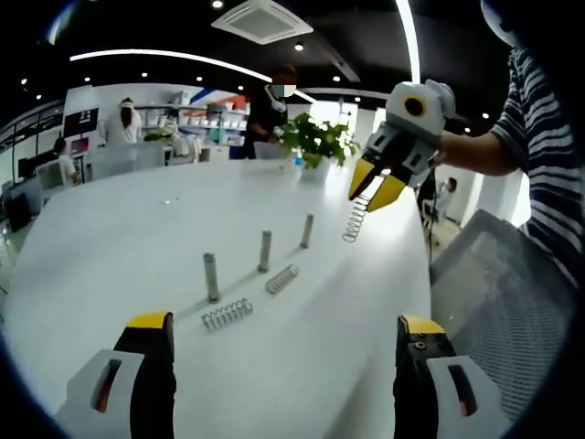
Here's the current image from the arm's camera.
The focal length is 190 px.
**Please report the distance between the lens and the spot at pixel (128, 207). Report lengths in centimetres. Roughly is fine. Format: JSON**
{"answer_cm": 36}

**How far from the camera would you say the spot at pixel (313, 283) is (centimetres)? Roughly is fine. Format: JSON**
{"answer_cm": 24}

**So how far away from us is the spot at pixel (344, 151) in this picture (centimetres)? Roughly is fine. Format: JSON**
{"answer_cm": 88}

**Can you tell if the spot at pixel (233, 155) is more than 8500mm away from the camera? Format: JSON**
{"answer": false}

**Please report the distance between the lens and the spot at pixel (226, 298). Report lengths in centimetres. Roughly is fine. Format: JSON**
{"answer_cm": 20}

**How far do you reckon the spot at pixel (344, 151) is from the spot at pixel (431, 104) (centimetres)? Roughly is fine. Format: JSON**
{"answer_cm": 79}

